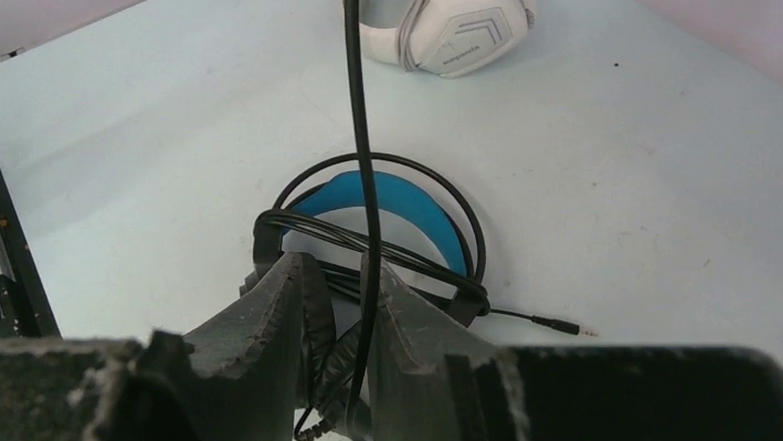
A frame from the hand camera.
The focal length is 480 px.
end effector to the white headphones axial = 33 centimetres
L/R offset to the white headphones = Right: 13 centimetres
